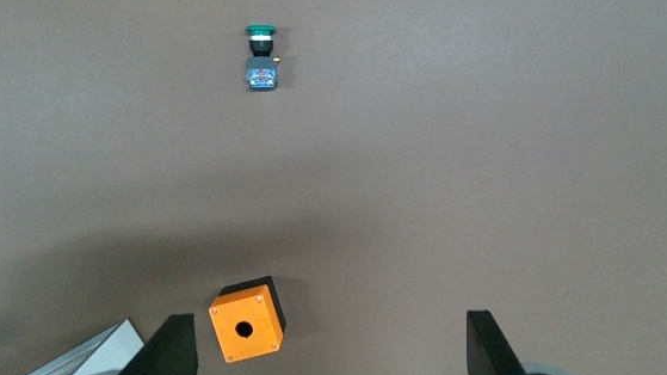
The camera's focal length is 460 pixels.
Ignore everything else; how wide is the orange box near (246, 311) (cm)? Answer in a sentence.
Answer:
For the orange box near (246, 311), the width is 8.4 centimetres.
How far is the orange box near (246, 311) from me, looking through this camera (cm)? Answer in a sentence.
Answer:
Measured from the camera, the orange box near (246, 311) is 58.0 centimetres away.
